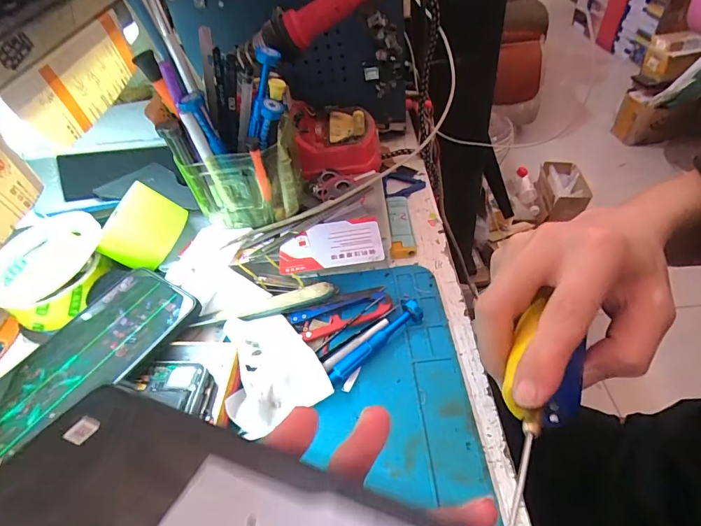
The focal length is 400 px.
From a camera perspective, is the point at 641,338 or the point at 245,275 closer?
the point at 641,338

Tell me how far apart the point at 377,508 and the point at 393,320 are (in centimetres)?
18.7

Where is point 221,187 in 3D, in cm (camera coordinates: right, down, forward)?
(-10.3, -6.0, 32.3)

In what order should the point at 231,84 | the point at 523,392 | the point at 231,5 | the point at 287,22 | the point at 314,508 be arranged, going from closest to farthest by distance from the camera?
the point at 314,508 → the point at 523,392 → the point at 231,84 → the point at 287,22 → the point at 231,5

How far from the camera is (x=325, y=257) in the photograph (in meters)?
0.33

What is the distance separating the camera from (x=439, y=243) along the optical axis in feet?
1.21

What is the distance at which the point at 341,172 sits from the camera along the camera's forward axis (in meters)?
0.41

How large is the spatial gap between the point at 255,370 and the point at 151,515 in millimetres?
153

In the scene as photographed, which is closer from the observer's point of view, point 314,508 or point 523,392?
point 314,508

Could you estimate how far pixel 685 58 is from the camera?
1758 mm

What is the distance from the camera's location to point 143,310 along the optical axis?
0.30 metres

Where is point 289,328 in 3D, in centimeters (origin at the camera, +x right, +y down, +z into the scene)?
(-4.7, 5.0, 30.8)

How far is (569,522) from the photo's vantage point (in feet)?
1.09

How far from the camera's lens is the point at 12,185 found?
20.3 cm

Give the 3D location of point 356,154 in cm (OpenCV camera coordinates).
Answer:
(0.6, -10.6, 39.5)

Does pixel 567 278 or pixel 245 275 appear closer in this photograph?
pixel 567 278

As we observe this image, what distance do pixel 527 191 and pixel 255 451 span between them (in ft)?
5.33

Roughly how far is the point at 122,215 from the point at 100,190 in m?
0.08

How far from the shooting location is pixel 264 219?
35.9 centimetres

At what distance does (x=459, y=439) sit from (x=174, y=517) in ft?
0.58

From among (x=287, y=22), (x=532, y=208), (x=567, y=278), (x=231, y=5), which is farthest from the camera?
(x=532, y=208)

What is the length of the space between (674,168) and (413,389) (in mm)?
2440

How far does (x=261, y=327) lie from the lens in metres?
0.31
